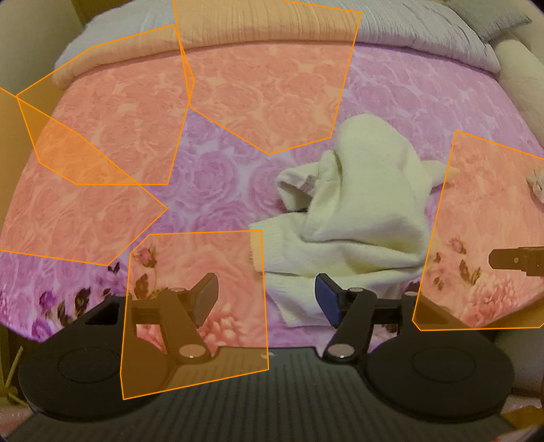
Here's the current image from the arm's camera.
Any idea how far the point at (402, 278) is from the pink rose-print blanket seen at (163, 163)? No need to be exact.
About 0.51 m
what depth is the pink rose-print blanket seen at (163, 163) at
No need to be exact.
About 0.52 m
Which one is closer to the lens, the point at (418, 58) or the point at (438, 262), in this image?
The point at (438, 262)
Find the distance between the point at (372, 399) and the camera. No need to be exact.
About 0.04 m
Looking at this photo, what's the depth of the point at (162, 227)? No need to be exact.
About 0.45 m
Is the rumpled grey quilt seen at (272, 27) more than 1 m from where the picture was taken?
No
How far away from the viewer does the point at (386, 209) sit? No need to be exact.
About 0.30 m
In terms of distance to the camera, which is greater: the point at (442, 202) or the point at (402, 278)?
The point at (442, 202)
